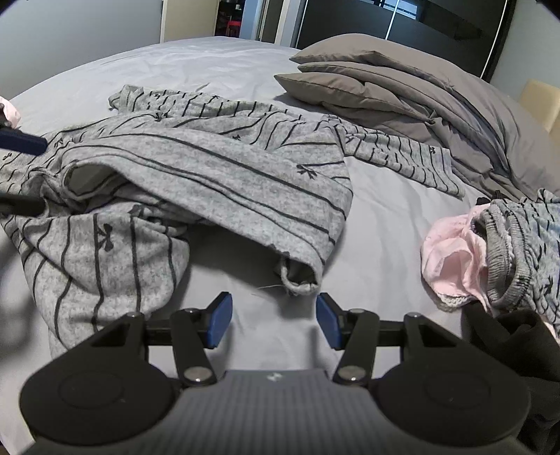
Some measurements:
Of the sleeve cuff at (299, 280) and the light bedsheet at (382, 217), the shallower in depth is the sleeve cuff.
The camera sees the bunched grey duvet at (403, 95) at a depth of 0.459 m.
Looking through the camera, the surface at (212, 114) is about 0.368 m away.
The surface at (410, 57) and the surface at (279, 35) differ in depth, and the closer of them is the surface at (410, 57).
Going straight from the light bedsheet at (382, 217) to the sleeve cuff at (299, 280) covers 0.171 m.
The image puts the surface at (342, 44) at a depth of 0.510 m.
From the lens, the surface at (392, 77) is about 0.452 m away.
Of the surface at (149, 292) and the surface at (377, 264), the one in front from the camera's view is the surface at (149, 292).
